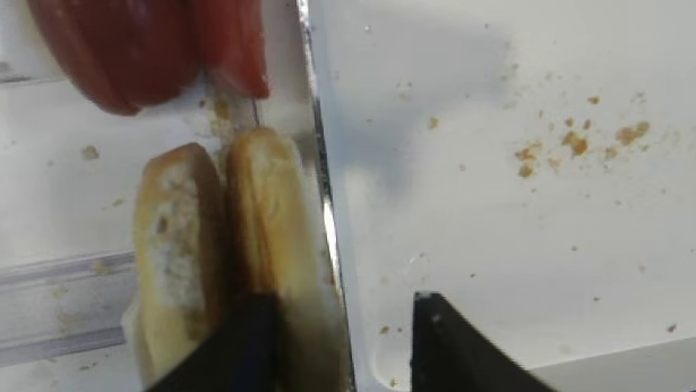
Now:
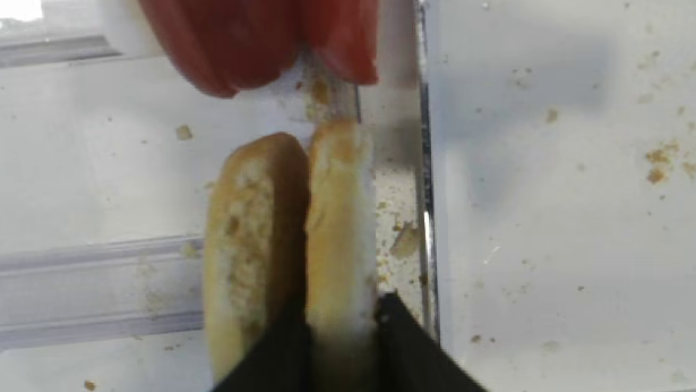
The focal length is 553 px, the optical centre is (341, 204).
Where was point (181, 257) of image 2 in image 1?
[93, 275]
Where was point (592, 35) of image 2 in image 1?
[460, 52]
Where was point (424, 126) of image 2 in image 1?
[319, 135]
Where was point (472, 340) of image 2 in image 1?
[381, 332]
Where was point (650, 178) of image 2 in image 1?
[521, 174]
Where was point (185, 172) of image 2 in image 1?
[92, 191]
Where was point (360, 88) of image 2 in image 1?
[257, 104]
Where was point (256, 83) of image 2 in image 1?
[158, 99]
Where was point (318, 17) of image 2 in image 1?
[211, 39]
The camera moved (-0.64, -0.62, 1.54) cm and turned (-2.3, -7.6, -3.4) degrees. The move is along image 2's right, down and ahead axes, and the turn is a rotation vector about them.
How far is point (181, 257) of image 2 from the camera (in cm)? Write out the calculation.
In image 1: (93, 275)
Lens distortion: small
Corrected for the turn = (93, 275) rotated by (2.3, 7.6, 3.4) degrees = (174, 238)
Parallax in y = 238 - 257 = -19 px
Pixels from centre = 238 - 204 = 34 px
Depth = (focal length * move down - pixels from centre * move ahead) / parallax = (553 * (-0.62) - 34 * 1.54) / (-19) = (-342.86 - 52.36) / (-19) = -395.22 / (-19) = 20.8 cm
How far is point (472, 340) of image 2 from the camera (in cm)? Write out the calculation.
In image 1: (381, 332)
Lens distortion: small
Corrected for the turn = (381, 332) rotated by (2.3, 7.6, 3.4) degrees = (448, 315)
Parallax in y = 315 - 340 = -25 px
Pixels from centre = 315 - 204 = 111 px
Depth = (focal length * move down - pixels from centre * move ahead) / parallax = (553 * (-0.62) - 111 * 1.54) / (-25) = (-342.86 - 170.94) / (-25) = -513.8 / (-25) = 20.6 cm
